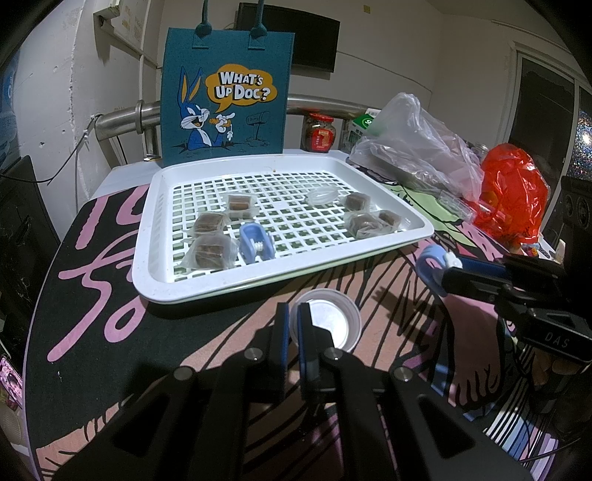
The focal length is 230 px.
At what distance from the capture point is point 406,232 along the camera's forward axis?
0.721 ft

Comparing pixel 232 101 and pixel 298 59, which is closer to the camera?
pixel 232 101

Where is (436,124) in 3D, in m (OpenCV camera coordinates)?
(0.321, -0.283, 0.378)

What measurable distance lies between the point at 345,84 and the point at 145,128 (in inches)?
68.22

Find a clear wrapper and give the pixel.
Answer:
[322,194]

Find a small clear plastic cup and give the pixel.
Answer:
[329,324]

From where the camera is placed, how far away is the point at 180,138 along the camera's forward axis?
36.6 cm

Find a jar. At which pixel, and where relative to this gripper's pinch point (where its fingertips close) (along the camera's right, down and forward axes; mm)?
[318,133], offset (65, -328, 388)

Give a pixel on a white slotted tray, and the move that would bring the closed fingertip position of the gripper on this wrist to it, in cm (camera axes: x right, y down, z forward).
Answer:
(155, 266), offset (-11.1, -2.1, 2.9)

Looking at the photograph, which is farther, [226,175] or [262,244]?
[226,175]

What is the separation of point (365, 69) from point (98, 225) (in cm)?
214.8

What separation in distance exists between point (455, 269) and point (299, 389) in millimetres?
131

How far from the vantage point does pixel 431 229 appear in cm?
24.0

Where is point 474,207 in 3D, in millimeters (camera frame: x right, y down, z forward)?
(377, -88, 357)

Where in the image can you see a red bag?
(513, 192)

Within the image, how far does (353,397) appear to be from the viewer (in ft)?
0.19

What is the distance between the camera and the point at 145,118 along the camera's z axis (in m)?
0.36

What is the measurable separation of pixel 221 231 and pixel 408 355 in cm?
19.3

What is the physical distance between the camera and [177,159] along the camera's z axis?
1.262ft

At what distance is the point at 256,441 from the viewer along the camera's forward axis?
9.6 centimetres

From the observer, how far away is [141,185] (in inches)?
11.78

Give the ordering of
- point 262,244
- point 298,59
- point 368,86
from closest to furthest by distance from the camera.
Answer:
point 262,244
point 298,59
point 368,86
